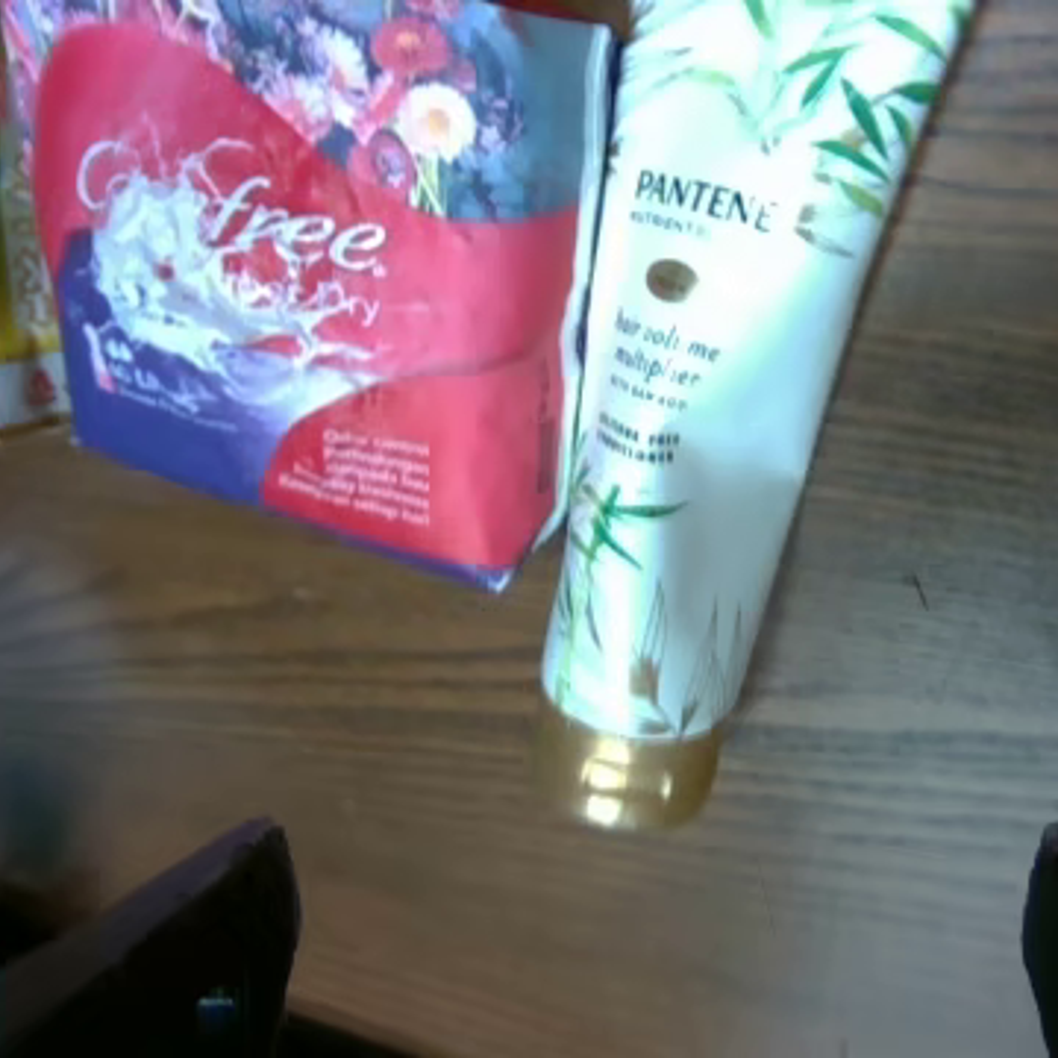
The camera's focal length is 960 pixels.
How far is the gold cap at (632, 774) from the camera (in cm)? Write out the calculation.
Physical size ≈ 4.4 cm
Edge pixels: (534, 756), (711, 789)
Size in pixels = √((711 - 534)² + (789 - 756)²) = 180 px
Depth = focal length · physical size / size in pixels = 960 · 4.4 / 180 = 23.5 cm
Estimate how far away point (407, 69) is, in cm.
17.0
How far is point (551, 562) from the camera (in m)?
0.267
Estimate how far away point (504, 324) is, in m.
0.191
